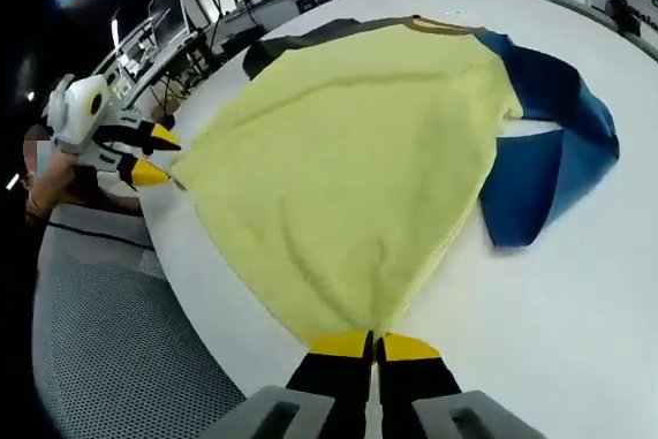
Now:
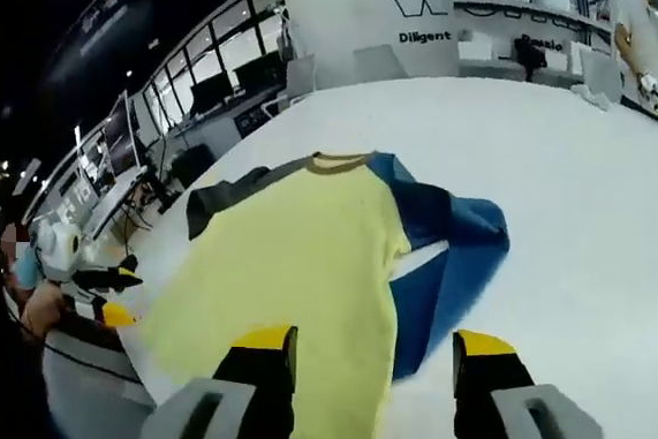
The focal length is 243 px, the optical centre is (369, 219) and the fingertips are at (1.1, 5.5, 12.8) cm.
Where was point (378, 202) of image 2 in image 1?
[488, 68]
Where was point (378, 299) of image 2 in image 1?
[482, 149]
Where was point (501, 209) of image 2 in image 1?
[612, 118]
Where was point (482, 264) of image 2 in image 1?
[593, 160]
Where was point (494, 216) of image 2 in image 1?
[609, 120]
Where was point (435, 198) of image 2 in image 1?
[560, 74]
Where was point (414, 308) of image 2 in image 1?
[528, 173]
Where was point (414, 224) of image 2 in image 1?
[528, 95]
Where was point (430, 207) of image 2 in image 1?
[552, 82]
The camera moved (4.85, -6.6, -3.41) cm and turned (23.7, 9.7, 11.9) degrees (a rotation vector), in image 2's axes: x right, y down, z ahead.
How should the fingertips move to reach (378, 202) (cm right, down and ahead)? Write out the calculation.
In image 1: (488, 68)
Lens distortion: too large to triangulate
Depth ≈ 31.3 cm
Right of the camera = (x - centre x) × depth / focal length = (378 - 369) × 31.3 / 243 = 1.2 cm
Down from the camera = (y - centre y) × depth / focal length = (202 - 219) × 31.3 / 243 = -2.2 cm
Offset = (right, down, depth) - fingertips = (1.2, -2.2, 31.3) - (1.1, 5.5, 12.8) = (0.1, -7.7, 18.5) cm
Would closing now pinch that exact spot? no
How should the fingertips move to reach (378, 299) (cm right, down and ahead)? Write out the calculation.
In image 1: (482, 149)
Lens distortion: too large to triangulate
Depth ≈ 21.2 cm
Right of the camera ≈ 0.8 cm
Down from the camera ≈ 7.2 cm
Offset = (right, down, depth) - fingertips = (0.8, 7.2, 21.2) - (1.1, 5.5, 12.8) = (-0.3, 1.7, 8.4) cm
Would closing now pinch that exact spot? no
